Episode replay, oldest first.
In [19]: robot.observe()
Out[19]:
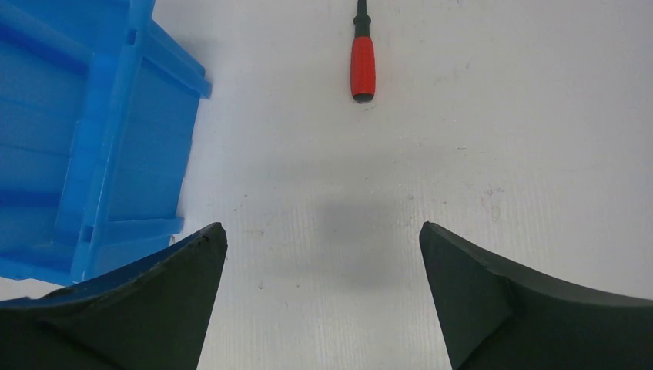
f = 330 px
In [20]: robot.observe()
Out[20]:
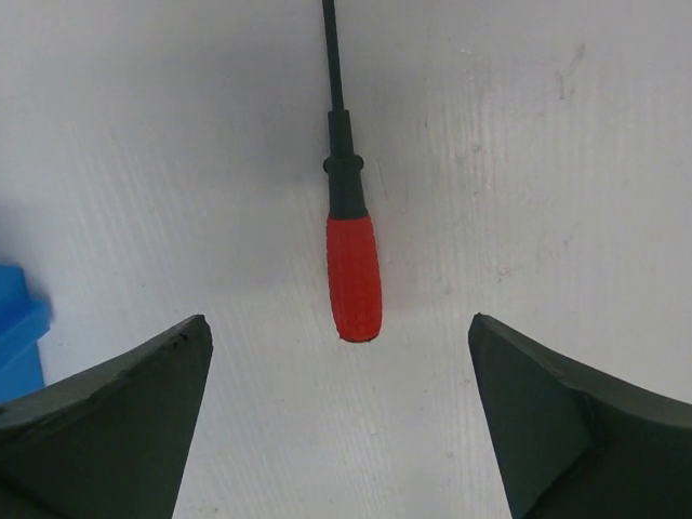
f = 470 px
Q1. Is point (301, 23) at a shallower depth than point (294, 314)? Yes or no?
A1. Yes.

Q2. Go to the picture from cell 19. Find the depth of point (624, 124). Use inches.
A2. 11.1 inches.

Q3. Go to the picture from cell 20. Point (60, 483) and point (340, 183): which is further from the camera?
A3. Point (340, 183).

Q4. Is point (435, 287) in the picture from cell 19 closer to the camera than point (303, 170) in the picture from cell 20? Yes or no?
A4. Yes.

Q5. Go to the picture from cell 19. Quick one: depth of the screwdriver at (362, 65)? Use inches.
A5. 11.5 inches.

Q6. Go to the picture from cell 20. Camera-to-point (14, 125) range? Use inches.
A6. 7.8 inches.

